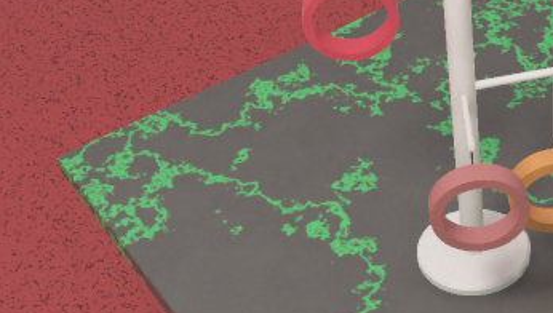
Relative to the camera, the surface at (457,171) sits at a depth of 4.8 feet.
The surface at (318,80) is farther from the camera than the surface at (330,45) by 1.6 feet.
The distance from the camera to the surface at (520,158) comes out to 6.0 feet.
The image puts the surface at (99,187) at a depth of 6.2 feet.
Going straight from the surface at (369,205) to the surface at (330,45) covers 1.2 feet.
